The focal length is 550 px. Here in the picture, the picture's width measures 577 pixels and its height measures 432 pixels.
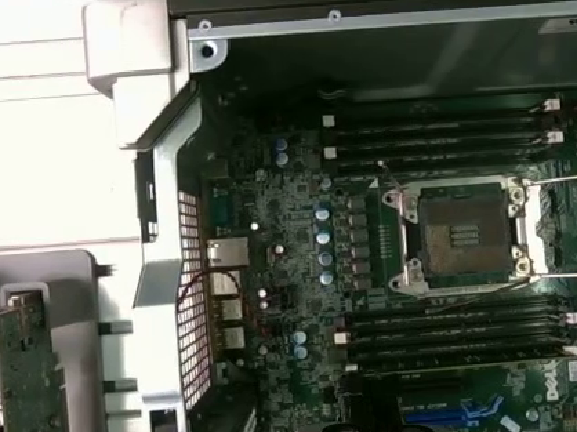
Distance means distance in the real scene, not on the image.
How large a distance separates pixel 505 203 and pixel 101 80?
250 mm

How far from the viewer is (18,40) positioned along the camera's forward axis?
0.396 m

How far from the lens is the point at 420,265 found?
34.5 centimetres

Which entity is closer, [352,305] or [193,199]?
[193,199]

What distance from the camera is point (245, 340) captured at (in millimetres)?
347

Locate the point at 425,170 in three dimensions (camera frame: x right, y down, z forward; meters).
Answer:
(0.090, -0.030, 0.349)

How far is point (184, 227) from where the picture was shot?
0.949 feet

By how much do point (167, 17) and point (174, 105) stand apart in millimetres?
33

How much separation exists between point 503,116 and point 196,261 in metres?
0.214

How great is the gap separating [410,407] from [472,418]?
0.131 feet

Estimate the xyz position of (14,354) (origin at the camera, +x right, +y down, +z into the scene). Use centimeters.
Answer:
(-15.0, 7.6, 30.9)

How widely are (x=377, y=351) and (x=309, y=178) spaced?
0.119 m

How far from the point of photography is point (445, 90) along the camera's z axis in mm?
341

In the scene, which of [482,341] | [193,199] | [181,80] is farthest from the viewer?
[482,341]

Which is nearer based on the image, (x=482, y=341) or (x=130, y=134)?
(x=130, y=134)

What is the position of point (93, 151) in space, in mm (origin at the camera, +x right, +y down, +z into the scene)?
(-133, -44, 387)

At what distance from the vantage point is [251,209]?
35.7 cm

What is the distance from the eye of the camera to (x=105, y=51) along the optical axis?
0.217 m

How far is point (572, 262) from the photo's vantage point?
33.9 cm

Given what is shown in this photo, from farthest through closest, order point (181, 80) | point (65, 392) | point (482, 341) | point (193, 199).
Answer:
1. point (65, 392)
2. point (482, 341)
3. point (193, 199)
4. point (181, 80)

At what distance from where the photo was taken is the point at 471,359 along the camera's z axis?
0.334 m

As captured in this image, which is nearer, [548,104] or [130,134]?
[130,134]

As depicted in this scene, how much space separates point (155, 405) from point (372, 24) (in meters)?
0.167
